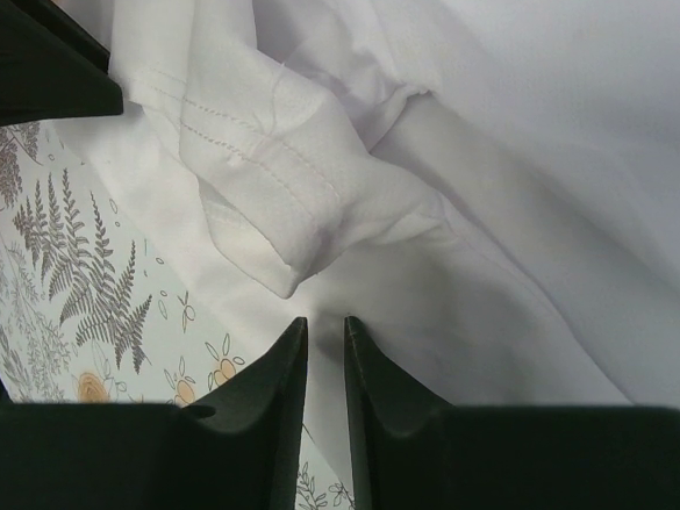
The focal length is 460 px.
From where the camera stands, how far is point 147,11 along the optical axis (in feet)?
0.513

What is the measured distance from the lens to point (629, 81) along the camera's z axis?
0.101 m

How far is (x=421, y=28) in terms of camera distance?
0.122 m

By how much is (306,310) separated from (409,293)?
4.1cm

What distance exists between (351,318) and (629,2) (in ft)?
0.337

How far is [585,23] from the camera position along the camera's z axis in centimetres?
10.4

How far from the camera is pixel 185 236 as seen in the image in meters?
0.188

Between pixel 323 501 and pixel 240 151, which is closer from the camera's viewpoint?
pixel 240 151

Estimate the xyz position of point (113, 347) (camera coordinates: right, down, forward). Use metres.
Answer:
(-0.125, 0.051, 0.246)

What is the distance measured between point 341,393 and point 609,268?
92mm

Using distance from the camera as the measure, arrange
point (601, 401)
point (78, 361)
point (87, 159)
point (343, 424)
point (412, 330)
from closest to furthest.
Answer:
point (601, 401), point (412, 330), point (343, 424), point (87, 159), point (78, 361)

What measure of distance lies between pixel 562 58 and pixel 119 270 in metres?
0.214

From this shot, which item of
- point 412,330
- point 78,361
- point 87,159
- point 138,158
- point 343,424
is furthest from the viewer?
point 78,361

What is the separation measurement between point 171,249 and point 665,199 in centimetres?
17.0

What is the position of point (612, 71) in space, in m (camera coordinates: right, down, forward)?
(0.060, -0.040, 0.102)

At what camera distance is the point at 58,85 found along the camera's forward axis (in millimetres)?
164

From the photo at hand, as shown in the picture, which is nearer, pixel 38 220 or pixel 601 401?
pixel 601 401

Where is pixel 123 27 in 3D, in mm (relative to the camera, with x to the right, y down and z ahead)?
(-79, -83, 166)

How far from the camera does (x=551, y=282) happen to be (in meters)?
0.115

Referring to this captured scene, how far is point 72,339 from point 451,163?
25.7cm

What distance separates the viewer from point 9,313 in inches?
12.93

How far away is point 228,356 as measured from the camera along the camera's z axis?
0.191 metres
